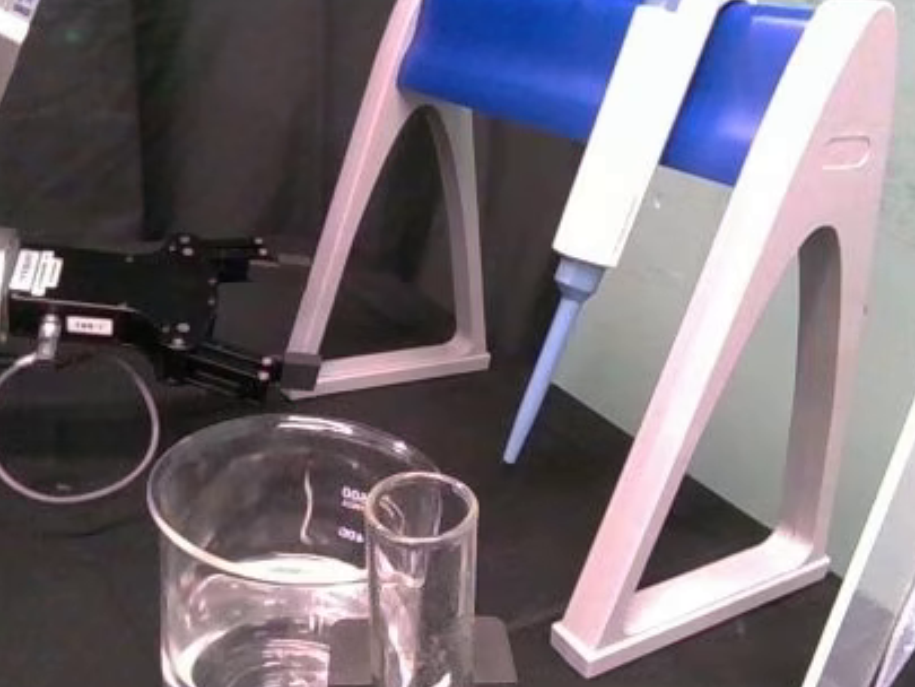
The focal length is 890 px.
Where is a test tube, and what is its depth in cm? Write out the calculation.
Location: (421, 525)
Edges: (373, 649), (471, 649)
Size in the image = 471 − 373 = 98 px
Real size ≈ 1.5 cm
Distance from the camera = focal length × real size / size in the image = 890 × 1.5 / 98 = 13.6 cm
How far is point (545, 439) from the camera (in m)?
0.591
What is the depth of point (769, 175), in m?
0.326
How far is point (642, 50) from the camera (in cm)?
35.4
